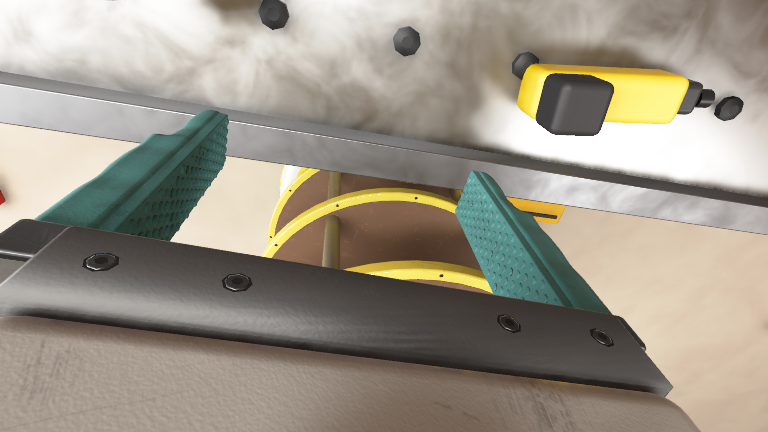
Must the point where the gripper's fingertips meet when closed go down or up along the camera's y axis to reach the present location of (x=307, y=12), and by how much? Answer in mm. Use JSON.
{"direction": "up", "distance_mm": 173}

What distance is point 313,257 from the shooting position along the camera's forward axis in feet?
2.562

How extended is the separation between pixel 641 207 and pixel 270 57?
0.465m

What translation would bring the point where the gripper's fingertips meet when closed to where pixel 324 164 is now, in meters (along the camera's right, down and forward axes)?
(-0.049, -0.033, 0.241)

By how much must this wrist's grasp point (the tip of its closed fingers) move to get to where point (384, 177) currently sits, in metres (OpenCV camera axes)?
(0.016, -0.020, 0.255)

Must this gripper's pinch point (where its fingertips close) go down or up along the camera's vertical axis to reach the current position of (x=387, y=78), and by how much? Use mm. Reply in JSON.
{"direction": "up", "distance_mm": 123}

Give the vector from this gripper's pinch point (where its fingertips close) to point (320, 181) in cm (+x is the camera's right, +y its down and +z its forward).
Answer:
(-13.7, -6.0, 76.7)

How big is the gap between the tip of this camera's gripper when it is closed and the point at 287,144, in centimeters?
24.7

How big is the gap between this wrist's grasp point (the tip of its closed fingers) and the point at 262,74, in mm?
277

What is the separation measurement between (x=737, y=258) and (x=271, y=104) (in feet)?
7.332

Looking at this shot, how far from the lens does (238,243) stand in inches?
60.70

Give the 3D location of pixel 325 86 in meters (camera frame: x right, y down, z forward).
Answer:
(-0.062, -0.136, 0.418)

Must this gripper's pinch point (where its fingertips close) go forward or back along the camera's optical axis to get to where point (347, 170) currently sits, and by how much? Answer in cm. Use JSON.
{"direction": "forward", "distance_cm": 24.7}

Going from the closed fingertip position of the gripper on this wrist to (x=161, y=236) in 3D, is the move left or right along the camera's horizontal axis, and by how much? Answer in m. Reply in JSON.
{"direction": "left", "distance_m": 0.050}

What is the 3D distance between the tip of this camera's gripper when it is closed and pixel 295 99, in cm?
27.1

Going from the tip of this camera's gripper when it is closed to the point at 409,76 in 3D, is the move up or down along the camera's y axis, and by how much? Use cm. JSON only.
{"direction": "up", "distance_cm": 12.5}

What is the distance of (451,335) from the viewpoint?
69 mm

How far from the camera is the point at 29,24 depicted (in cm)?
36.7

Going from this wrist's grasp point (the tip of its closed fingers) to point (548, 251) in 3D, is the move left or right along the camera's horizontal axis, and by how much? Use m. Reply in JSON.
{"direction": "right", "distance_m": 0.070}

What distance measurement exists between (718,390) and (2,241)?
3.216 m
